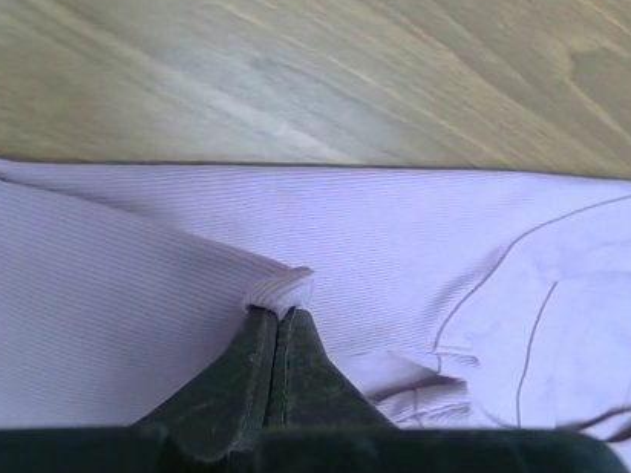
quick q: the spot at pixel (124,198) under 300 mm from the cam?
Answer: yes
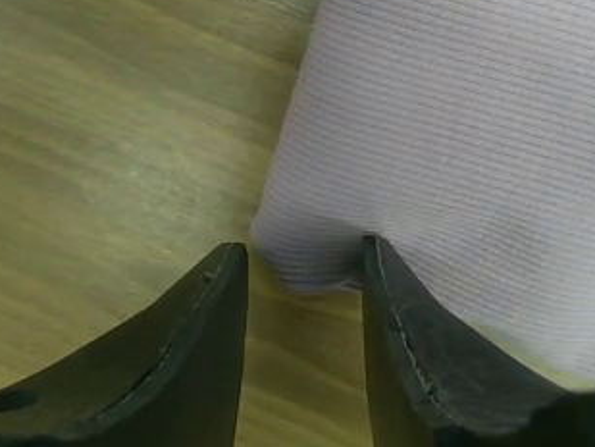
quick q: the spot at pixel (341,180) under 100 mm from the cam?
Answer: no
